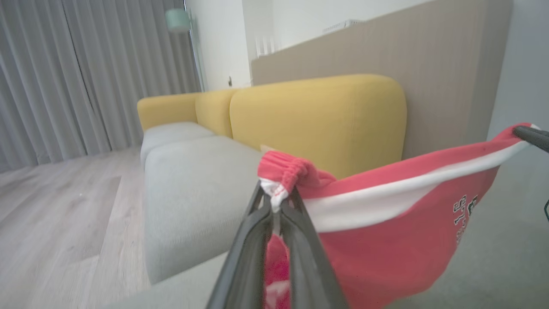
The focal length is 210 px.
What is the distance between the camera and point x=309, y=237? I need it in feet.
=> 0.2 feet
Is a yellow backrest visible? Answer yes or no.
=> yes
